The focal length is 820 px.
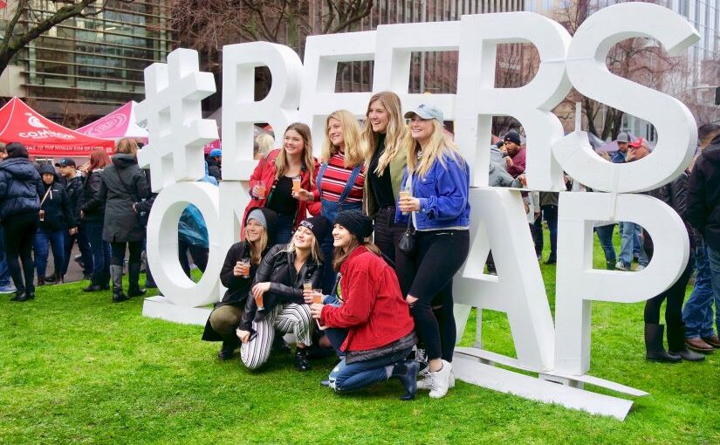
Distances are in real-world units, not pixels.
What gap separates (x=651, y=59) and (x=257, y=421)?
29.8m

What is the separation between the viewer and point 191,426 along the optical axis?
4.94m

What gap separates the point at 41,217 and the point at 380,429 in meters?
7.22

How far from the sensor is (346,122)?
6.18m

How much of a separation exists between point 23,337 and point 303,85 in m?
3.46

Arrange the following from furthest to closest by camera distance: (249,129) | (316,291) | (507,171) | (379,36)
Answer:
(507,171) > (249,129) > (379,36) > (316,291)

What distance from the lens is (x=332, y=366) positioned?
247 inches

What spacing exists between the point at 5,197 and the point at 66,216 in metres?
1.63

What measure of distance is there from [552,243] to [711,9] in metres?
59.8

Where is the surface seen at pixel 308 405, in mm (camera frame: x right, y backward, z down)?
(-336, -5328, 1195)

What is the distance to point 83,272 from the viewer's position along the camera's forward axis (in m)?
11.8

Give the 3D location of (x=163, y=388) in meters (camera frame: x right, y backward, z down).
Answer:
(-1.37, -5.71, 1.16)

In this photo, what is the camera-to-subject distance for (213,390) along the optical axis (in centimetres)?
566

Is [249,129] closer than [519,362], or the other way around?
[519,362]

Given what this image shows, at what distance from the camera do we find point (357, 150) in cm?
609

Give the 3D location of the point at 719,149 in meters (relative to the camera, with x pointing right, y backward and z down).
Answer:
(2.46, -5.59, -0.50)

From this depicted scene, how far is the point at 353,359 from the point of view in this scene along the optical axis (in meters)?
5.39

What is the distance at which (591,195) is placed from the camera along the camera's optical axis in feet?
17.7

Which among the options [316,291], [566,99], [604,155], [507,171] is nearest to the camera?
[316,291]

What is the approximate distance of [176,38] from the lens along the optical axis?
37750 millimetres

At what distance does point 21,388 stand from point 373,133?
3111 mm

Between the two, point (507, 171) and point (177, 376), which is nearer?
point (177, 376)

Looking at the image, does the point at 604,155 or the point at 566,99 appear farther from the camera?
the point at 566,99
